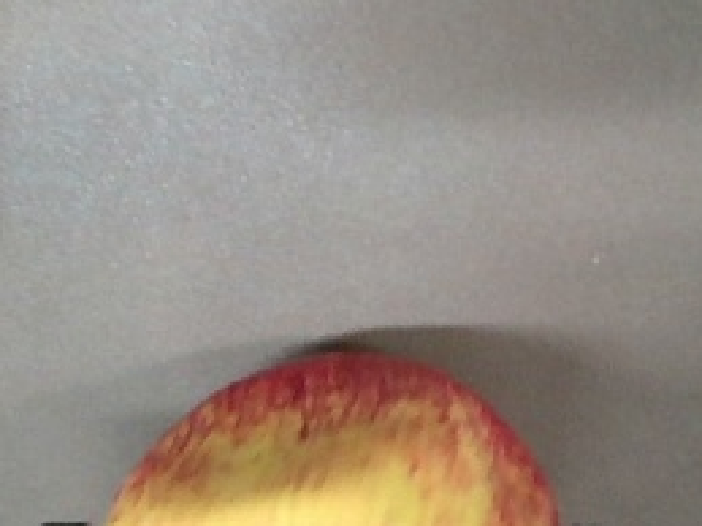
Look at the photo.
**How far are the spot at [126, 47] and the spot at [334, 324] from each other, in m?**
0.060

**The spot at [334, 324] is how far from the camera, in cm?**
18.5

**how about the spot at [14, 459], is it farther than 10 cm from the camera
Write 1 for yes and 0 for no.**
1

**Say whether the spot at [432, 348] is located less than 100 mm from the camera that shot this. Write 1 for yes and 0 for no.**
0

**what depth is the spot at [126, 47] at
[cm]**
18.1

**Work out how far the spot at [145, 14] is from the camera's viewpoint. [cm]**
18.0

